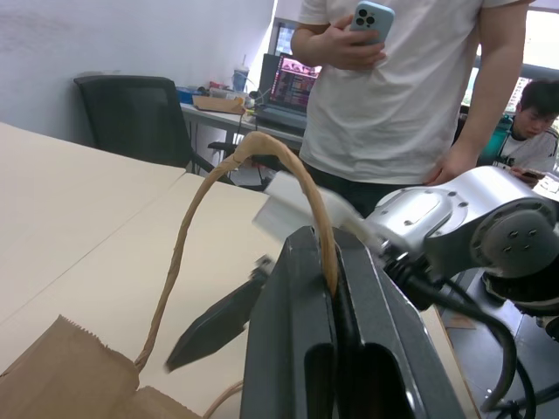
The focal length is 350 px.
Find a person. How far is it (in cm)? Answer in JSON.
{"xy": [384, 95], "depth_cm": 80.8}
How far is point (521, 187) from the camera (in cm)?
23.1
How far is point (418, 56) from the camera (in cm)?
76.6
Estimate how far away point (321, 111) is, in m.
0.89
